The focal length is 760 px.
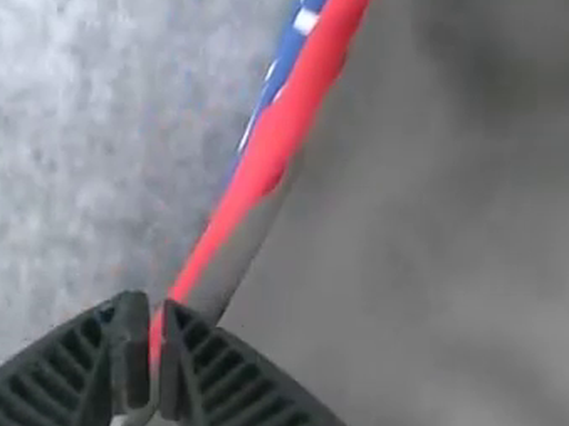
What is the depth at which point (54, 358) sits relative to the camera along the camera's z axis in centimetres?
11.2

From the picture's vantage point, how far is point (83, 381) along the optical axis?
0.108m

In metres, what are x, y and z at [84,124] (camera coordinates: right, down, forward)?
(-0.055, -0.024, 0.203)

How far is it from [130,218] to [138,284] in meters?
0.022

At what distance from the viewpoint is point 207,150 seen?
212mm

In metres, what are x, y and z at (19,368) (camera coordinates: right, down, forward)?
(-0.037, 0.022, 0.105)

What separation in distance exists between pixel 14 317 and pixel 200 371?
0.129 metres

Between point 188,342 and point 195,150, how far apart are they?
0.314 feet

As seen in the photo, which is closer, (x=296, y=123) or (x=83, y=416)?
(x=83, y=416)

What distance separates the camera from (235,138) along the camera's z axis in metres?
0.211

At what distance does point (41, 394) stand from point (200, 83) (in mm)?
119

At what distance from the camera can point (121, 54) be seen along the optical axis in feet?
0.647

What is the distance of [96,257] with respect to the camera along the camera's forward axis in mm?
220

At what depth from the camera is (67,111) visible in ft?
0.660

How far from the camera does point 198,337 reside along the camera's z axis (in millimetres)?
126
